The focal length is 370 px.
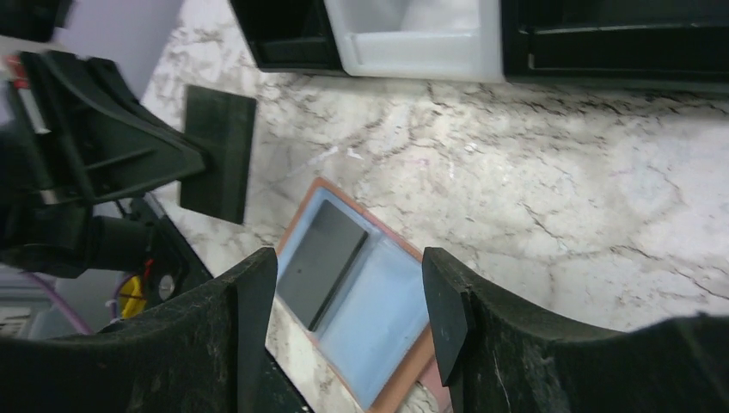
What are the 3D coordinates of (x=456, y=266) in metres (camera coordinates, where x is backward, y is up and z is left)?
(-0.118, -0.018, -0.028)

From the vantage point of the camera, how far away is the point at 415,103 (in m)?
0.270

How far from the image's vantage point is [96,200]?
0.802 feet

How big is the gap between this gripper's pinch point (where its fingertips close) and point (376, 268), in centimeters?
10.3

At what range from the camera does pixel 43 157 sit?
0.235 meters

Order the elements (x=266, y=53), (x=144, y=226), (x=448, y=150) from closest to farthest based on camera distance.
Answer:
(x=448, y=150), (x=266, y=53), (x=144, y=226)

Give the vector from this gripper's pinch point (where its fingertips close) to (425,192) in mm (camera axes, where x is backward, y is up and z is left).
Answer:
(-100, 29, -45)

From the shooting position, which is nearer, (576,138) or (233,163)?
(576,138)

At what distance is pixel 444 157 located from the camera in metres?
0.246

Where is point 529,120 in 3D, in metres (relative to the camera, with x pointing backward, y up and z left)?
(-0.217, 0.052, -0.095)

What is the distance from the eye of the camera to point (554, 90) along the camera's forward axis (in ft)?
0.696

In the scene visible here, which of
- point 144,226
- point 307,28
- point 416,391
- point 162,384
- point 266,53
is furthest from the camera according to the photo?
point 144,226

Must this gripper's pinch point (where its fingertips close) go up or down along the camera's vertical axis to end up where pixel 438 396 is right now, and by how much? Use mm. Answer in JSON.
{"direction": "down", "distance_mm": 90}

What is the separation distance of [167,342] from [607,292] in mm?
188

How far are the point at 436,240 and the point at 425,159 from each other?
0.057 metres

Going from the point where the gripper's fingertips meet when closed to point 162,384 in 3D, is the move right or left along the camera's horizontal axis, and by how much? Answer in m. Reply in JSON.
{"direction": "left", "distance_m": 0.029}

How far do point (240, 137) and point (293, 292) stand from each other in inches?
4.90

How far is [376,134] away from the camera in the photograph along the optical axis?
28.5 centimetres

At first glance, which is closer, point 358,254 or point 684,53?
point 684,53

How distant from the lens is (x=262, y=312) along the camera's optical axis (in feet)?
0.411

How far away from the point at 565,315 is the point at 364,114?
0.198 metres

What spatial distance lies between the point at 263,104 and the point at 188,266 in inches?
7.68

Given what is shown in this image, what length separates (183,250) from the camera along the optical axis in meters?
0.422

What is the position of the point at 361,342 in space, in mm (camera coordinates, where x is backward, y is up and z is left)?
(-244, -88, 4)

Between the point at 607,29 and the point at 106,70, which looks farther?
the point at 106,70

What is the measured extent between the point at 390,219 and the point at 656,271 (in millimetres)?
150

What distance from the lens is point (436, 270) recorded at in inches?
4.98
